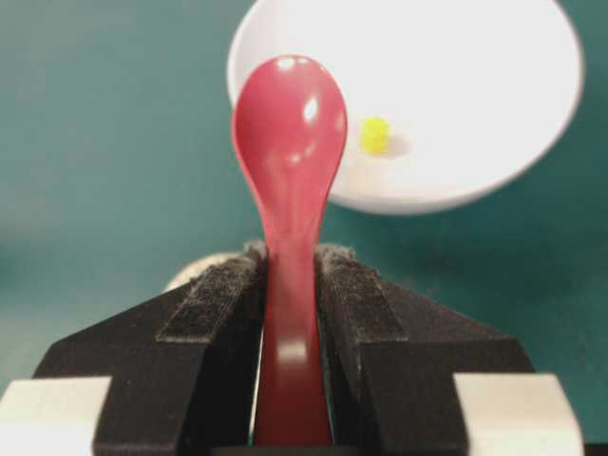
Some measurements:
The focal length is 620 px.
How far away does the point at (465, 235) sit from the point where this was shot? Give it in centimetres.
about 30.6 centimetres
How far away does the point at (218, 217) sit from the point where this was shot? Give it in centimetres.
about 32.6 centimetres
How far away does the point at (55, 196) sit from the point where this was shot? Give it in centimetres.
about 34.4 centimetres
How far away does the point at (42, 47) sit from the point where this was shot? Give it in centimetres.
about 40.5 centimetres
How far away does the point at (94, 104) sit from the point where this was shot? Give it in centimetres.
about 37.5 centimetres
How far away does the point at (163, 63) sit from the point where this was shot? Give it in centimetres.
about 38.7 centimetres
